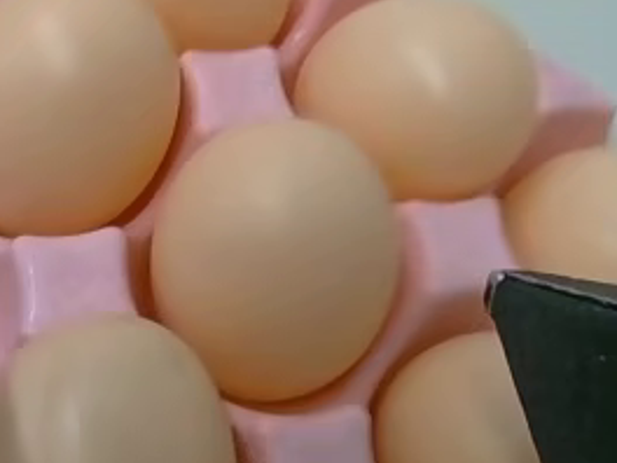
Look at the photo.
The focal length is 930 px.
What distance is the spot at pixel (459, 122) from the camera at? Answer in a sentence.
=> The image puts the spot at pixel (459, 122) at a depth of 15.9 centimetres.
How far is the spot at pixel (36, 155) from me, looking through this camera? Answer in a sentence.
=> From the lens, the spot at pixel (36, 155) is about 14.0 centimetres away.
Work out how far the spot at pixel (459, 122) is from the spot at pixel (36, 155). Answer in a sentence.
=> The actual distance between the spot at pixel (459, 122) and the spot at pixel (36, 155) is close to 6.9 centimetres.
